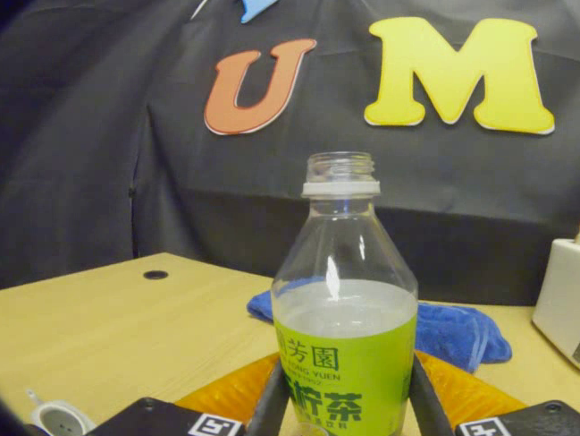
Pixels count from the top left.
Could you work out the distance between the blue cloth at <450, 331> and pixel <247, 156> in inches? Answer in JSON.
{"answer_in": 22.8}
the depth at pixel <233, 213> in inches? Answer in JSON.
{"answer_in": 26.9}
